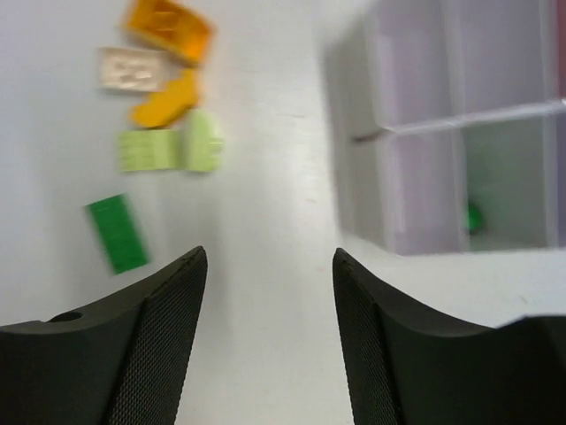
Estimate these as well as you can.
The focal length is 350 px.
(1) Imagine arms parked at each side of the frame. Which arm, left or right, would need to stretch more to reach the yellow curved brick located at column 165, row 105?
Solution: Right
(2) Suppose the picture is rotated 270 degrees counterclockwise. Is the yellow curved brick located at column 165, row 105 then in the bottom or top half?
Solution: Top
